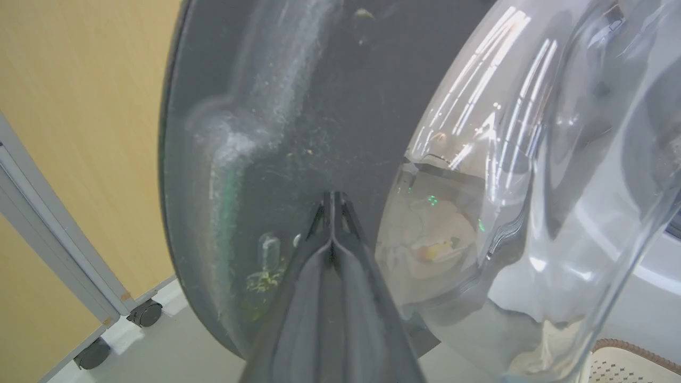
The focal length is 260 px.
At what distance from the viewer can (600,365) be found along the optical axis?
0.38 metres
